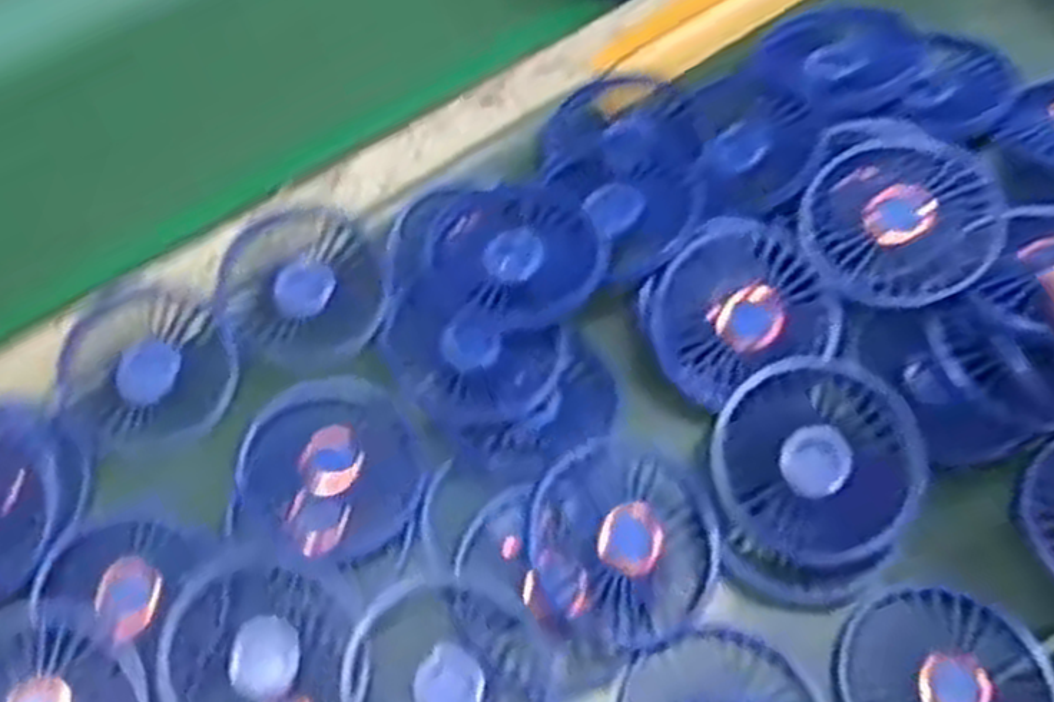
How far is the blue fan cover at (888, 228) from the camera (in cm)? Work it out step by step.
Edge pixels: (795, 219), (1007, 219)
True size ≈ 10.4 cm
Size in the image = 1007 - 795 = 212 px
Focal length ≈ 1090 px
Distance from the camera = focal length × true size / size in the image = 1090 × 10.4 / 212 = 53.5 cm
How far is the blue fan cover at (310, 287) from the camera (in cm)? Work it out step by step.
Edge pixels: (215, 287), (386, 287)
True size ≈ 9.0 cm
Size in the image = 386 - 215 = 171 px
Distance from the camera = focal length × true size / size in the image = 1090 × 9.0 / 171 = 57.4 cm
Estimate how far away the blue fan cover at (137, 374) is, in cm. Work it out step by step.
Edge pixels: (56, 366), (242, 367)
True size ≈ 9.5 cm
Size in the image = √((242 - 56)² + (367 - 366)²) = 186 px
Distance from the camera = focal length × true size / size in the image = 1090 × 9.5 / 186 = 55.7 cm
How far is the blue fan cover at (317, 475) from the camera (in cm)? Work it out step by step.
Edge pixels: (233, 475), (429, 475)
True size ≈ 9.3 cm
Size in the image = 429 - 233 = 196 px
Distance from the camera = focal length × true size / size in the image = 1090 × 9.3 / 196 = 51.7 cm
